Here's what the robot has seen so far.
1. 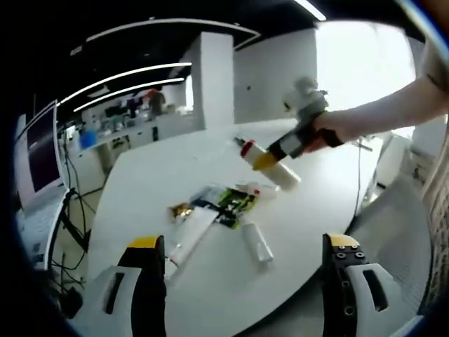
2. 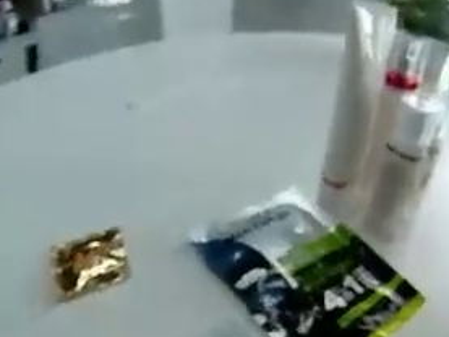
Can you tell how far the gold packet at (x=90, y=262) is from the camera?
0.8 feet
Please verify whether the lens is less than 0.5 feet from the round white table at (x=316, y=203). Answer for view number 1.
no
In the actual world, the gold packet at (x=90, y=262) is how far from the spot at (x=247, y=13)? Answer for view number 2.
10.9 feet
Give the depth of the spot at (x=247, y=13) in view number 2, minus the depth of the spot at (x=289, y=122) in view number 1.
5.5 feet
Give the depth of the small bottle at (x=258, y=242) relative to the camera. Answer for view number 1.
0.8 feet
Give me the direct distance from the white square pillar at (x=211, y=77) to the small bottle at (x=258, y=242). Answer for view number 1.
9.5 feet
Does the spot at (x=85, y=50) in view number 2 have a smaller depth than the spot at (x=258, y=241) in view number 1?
no
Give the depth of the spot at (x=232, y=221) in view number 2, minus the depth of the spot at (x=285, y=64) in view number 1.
-6.2 feet
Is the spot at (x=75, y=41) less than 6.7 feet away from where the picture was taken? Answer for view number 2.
yes
